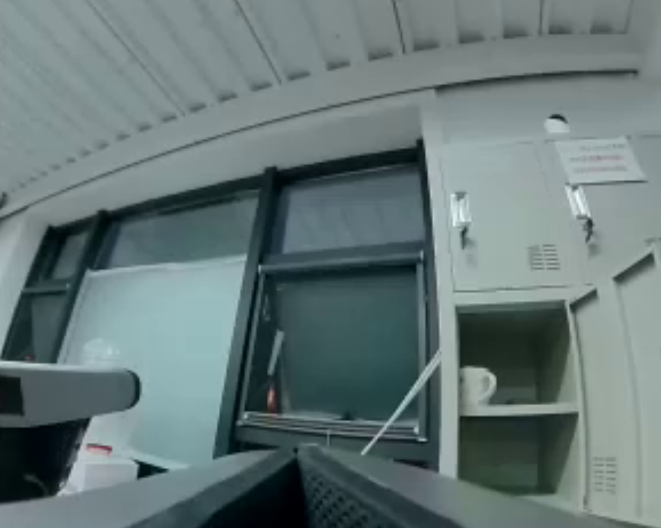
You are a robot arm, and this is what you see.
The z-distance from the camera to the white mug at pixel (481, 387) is 2.3 ft.
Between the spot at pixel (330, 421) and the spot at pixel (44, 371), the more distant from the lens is the spot at pixel (330, 421).
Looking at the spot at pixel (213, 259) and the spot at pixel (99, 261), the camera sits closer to the spot at pixel (213, 259).
